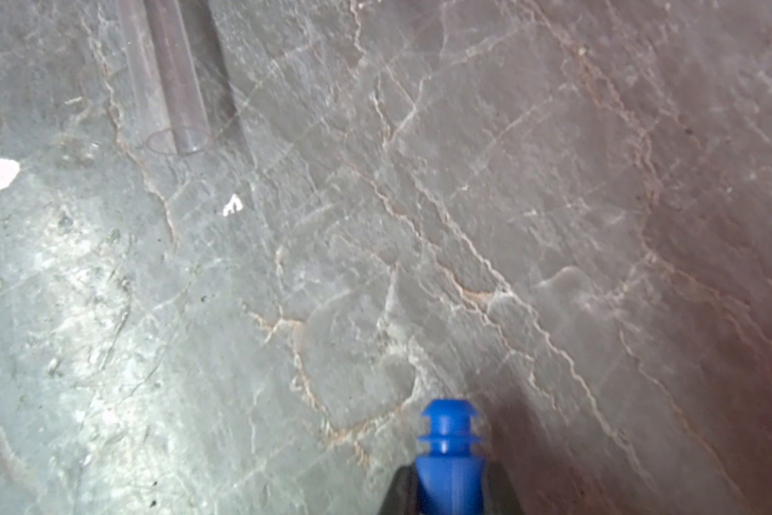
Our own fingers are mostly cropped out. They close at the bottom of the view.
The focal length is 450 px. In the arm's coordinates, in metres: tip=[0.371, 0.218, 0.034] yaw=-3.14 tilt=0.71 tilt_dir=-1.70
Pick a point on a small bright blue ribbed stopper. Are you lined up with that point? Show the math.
Small bright blue ribbed stopper: at (446, 431)
Spot straight below the gripper: (446, 498)
Error right in the image ≈ -0.001 m
Error up in the image ≈ 0.013 m
Image right, in the arm's axes = (cos(yaw), sin(yaw)) = (cos(-3.14), sin(-3.14)) = (-1.000, -0.002)
Image up, in the arm's axes = (-sin(yaw), cos(yaw)) = (0.002, -1.000)
Move = error right × image right + error up × image up = -0.001 × (-1.000, -0.002) + 0.013 × (0.002, -1.000) = (0.001, -0.013) m
Target = tip + move = (0.371, 0.218) + (0.001, -0.013) = (0.372, 0.205) m
Length of the move = √(0.001² + (-0.013)²) = 0.013 m
Lined up (within 0.02 m)? 0.013 < 0.02, so yes
